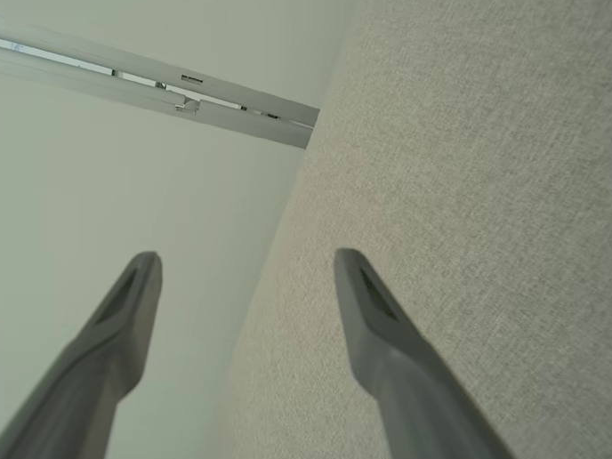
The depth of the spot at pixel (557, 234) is 0.178 metres.
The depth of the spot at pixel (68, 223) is 0.748 metres.
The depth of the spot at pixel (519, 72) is 0.208 metres.
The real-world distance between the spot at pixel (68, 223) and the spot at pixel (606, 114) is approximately 0.793 metres.
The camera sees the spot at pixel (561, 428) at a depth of 0.163 metres.
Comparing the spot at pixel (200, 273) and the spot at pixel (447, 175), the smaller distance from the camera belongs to the spot at pixel (447, 175).
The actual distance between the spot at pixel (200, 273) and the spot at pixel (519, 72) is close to 0.734 metres.
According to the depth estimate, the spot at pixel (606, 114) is 0.170 metres from the camera.
